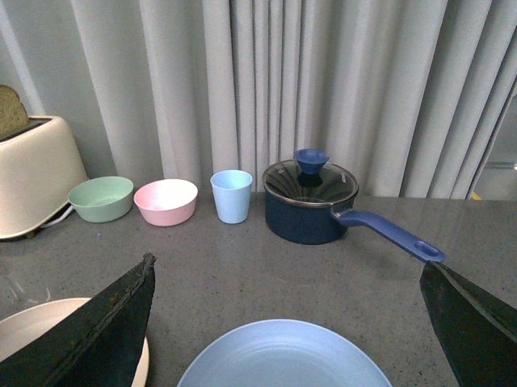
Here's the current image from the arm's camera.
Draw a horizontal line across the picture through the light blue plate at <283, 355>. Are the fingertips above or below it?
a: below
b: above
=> b
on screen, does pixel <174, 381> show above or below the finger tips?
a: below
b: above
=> a
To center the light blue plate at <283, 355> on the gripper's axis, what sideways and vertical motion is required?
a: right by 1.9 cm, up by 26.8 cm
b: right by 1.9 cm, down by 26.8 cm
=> b
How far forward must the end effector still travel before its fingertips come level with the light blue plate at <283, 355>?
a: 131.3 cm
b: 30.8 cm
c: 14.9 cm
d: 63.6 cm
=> c
